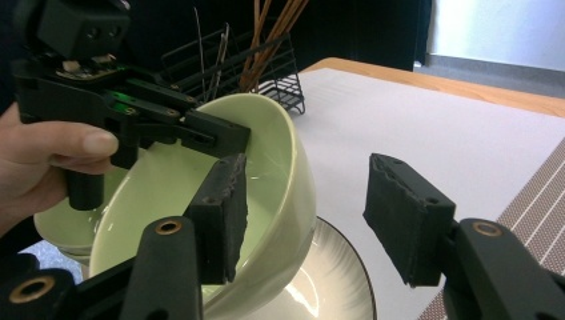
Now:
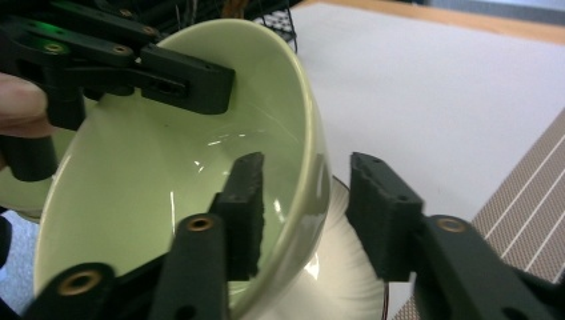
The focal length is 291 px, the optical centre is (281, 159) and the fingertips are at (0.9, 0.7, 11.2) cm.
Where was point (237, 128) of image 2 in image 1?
[251, 172]
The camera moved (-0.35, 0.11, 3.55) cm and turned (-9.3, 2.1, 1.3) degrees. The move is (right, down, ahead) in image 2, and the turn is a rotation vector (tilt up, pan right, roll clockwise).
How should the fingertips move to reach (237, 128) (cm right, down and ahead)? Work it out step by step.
In image 1: (251, 172)
Lens distortion: small
Corrected for the turn = (251, 172) rotated by (9.3, -2.1, -1.3) degrees = (240, 125)
Parallax in x = 240 − 237 = 3 px, too small to triangulate
Estimated depth ≈ 15.2 cm
Right of the camera = (x − centre x) × depth ÷ focal length = (237 − 281) × 15.2 ÷ 291 = -2.3 cm
Down from the camera = (y − centre y) × depth ÷ focal length = (128 − 159) × 15.2 ÷ 291 = -1.6 cm
Offset = (right, down, depth) − fingertips = (-2.3, -1.6, 15.2) − (0.9, 0.7, 11.2) = (-3.2, -2.3, 4.0) cm
Would closing now pinch that exact spot? no
